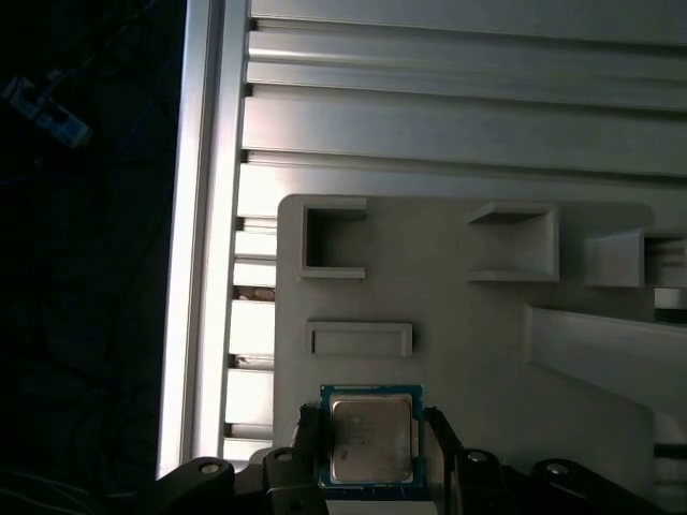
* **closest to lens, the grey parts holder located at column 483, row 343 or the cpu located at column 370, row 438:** the cpu
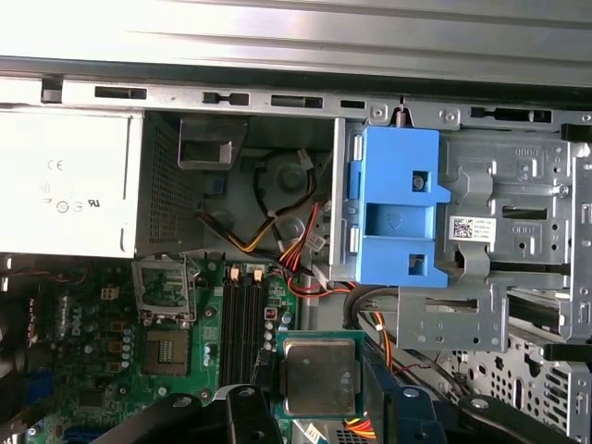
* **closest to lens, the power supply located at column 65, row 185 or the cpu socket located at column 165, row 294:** the power supply
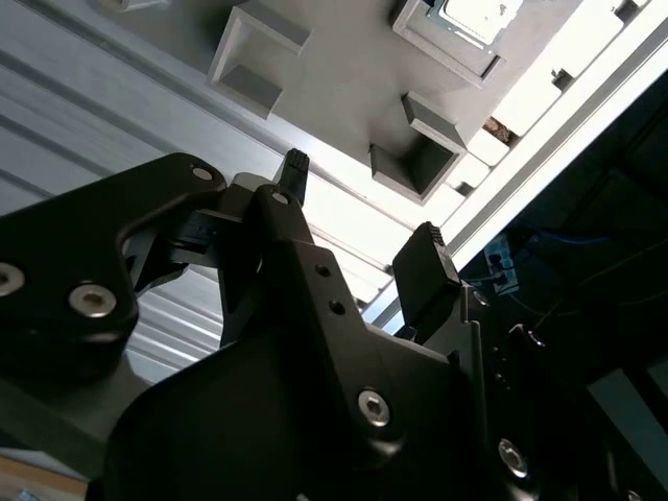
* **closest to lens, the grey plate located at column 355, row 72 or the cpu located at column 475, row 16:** the cpu
